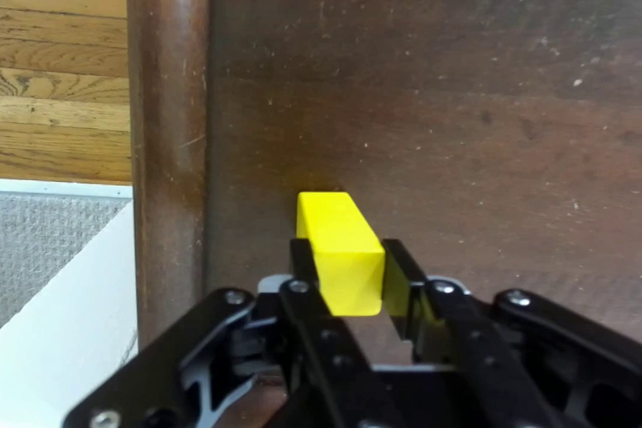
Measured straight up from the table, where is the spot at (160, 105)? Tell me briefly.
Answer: Measured up from the table, the spot at (160, 105) is at 23 mm.
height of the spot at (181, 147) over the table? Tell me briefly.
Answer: The spot at (181, 147) is 20 mm above the table.
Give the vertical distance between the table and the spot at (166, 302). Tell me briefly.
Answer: The spot at (166, 302) is 19 mm above the table.
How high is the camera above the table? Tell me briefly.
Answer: The camera is 233 mm above the table.
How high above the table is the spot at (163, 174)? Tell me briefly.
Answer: Measured up from the table, the spot at (163, 174) is at 22 mm.
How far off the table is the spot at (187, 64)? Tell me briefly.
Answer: The spot at (187, 64) is 19 mm above the table.
